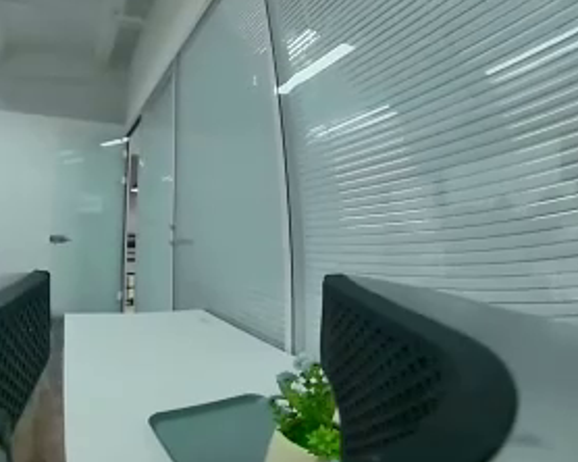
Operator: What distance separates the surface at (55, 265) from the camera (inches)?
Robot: 118 in
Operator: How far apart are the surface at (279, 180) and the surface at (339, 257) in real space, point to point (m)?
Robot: 0.30 m
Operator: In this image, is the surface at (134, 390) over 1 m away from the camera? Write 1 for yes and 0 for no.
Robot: 0
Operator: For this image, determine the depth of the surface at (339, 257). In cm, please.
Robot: 84 cm
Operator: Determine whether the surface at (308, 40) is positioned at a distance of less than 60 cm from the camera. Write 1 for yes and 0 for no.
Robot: 0
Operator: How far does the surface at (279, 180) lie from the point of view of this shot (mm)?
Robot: 974 mm
